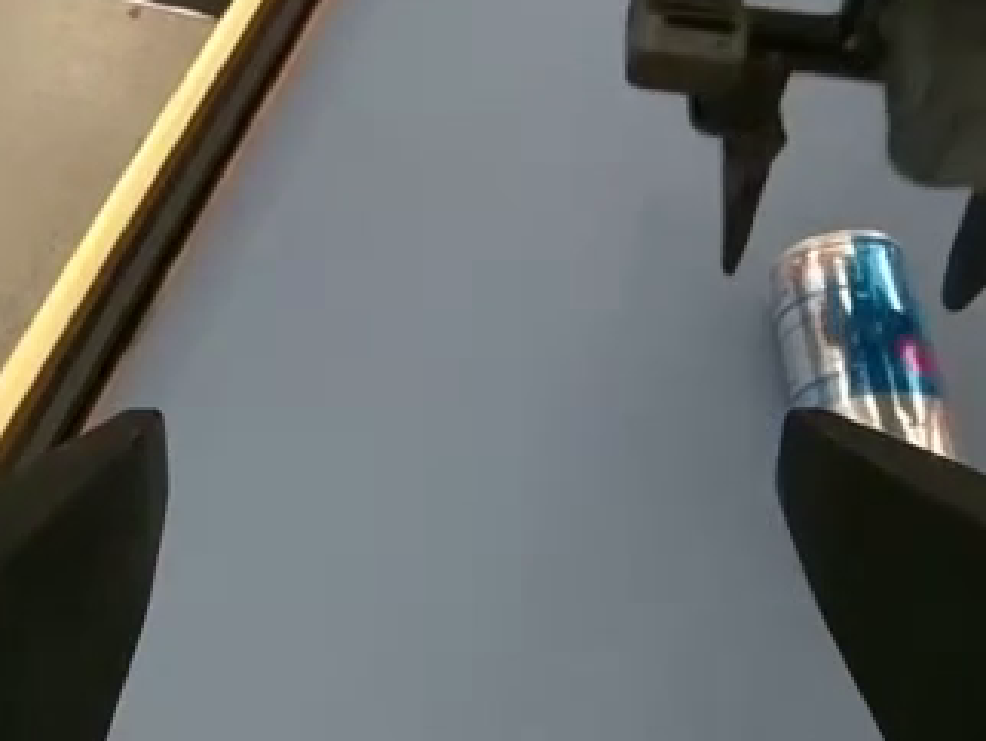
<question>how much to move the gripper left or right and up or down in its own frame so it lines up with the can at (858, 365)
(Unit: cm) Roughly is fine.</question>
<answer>right by 16 cm / down by 9 cm</answer>
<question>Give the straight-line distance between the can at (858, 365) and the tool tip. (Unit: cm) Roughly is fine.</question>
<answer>29 cm</answer>
